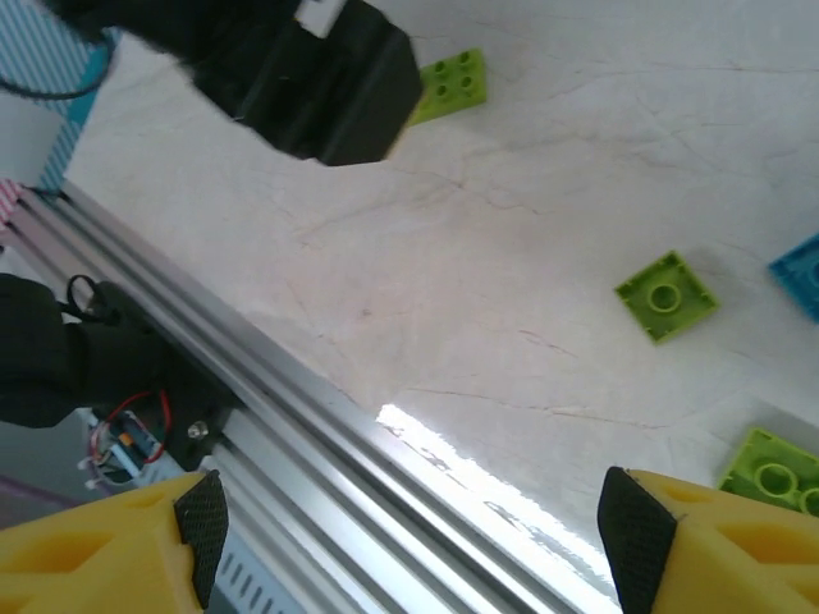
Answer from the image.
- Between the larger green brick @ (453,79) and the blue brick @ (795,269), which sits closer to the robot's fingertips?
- the blue brick
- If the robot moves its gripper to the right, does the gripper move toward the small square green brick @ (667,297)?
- yes
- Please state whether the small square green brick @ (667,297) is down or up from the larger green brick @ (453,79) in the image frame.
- down
